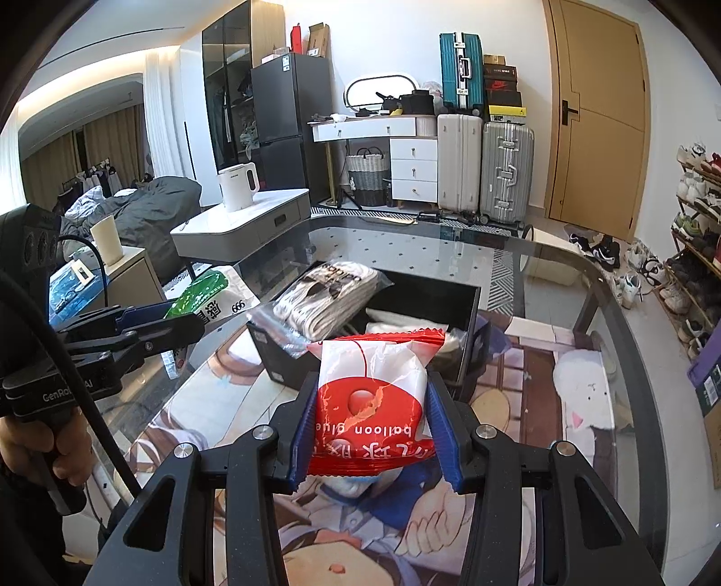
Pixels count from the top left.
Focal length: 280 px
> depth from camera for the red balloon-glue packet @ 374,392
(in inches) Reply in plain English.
The depth is 4.1 in.
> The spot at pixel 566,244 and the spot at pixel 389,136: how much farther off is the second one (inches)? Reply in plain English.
Approximately 26.0 in.
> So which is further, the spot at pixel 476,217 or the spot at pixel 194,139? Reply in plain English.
The farther one is the spot at pixel 194,139.
